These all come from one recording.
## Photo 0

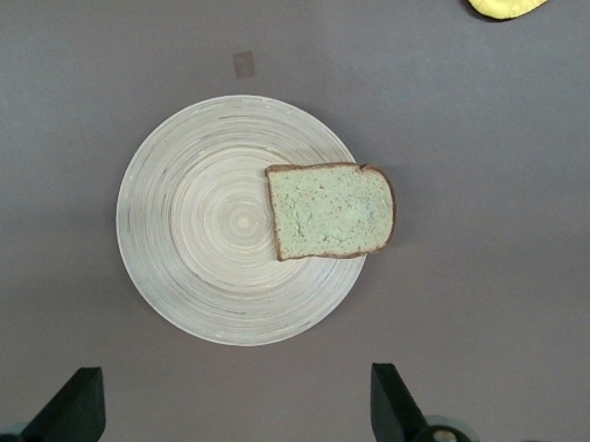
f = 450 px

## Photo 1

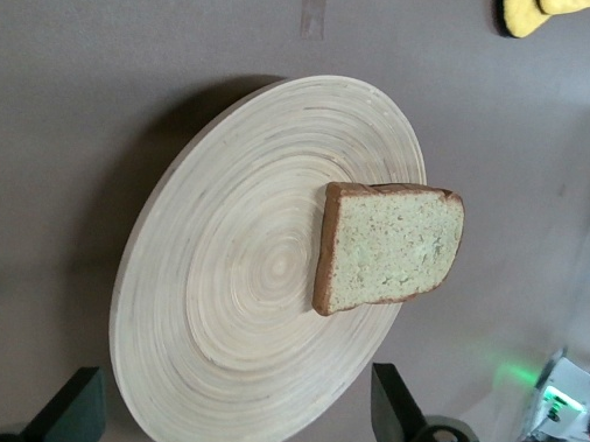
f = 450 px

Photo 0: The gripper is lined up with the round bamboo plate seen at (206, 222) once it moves 6.6 centimeters to the left and 0.4 centimeters up.
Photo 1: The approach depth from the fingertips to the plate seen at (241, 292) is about 18.0 centimeters.
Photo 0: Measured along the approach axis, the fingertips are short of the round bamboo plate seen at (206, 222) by 39.9 centimeters.
